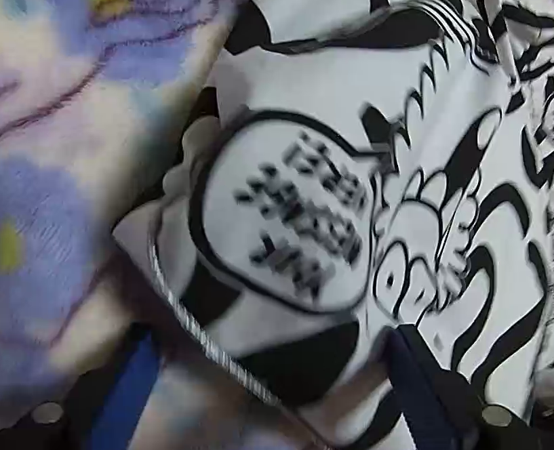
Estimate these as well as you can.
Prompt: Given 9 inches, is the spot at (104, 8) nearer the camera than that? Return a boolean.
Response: true

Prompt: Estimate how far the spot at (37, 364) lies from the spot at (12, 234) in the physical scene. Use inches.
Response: 1.3

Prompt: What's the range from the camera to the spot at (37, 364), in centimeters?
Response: 8.7

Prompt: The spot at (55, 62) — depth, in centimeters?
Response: 9.2

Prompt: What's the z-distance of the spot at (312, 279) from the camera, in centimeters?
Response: 9.8

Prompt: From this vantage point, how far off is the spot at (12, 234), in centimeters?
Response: 8.5

